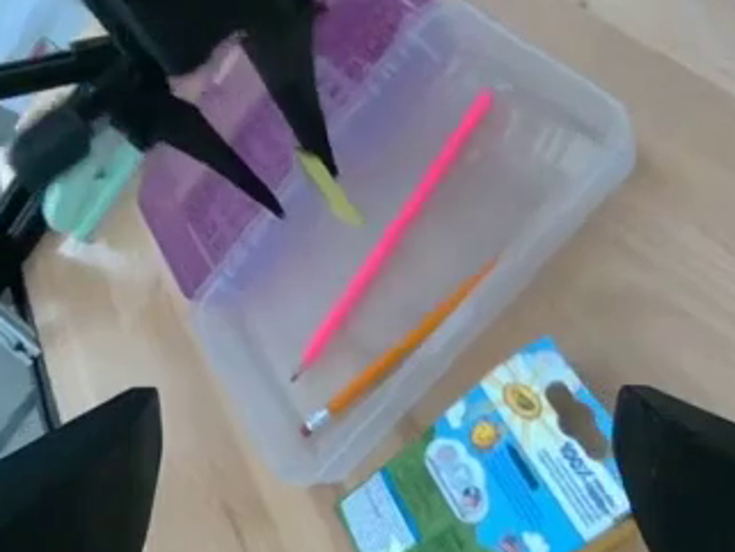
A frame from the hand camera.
Q1. What distance is there between the spot at column 259, row 358 and the spot at column 585, row 328 in cm?
A1. It's about 18cm.

Q2. Compute the depth of the spot at column 527, row 427 in camera coordinates. Give it in cm.
A2. Roughly 27cm.

Q3. How far from the camera would you say the spot at column 694, row 521 is in cm?
A3. 9cm.

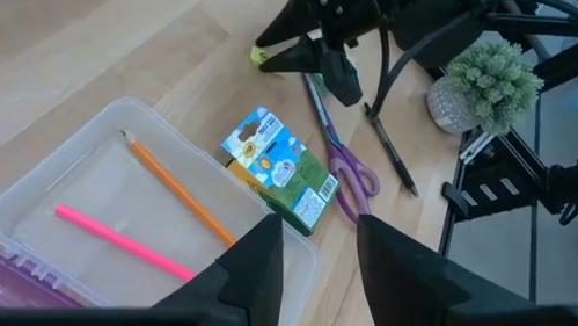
Q4. What distance is there between the spot at column 356, row 16 and the spot at column 315, row 224 in cm?
A4. It's about 20cm.

Q5. Compute the depth of the spot at column 320, row 296 in camera coordinates. Give it in cm.
A5. Roughly 36cm.

Q6. How far from the camera would you say the spot at column 430, row 132 is in cm?
A6. 58cm.

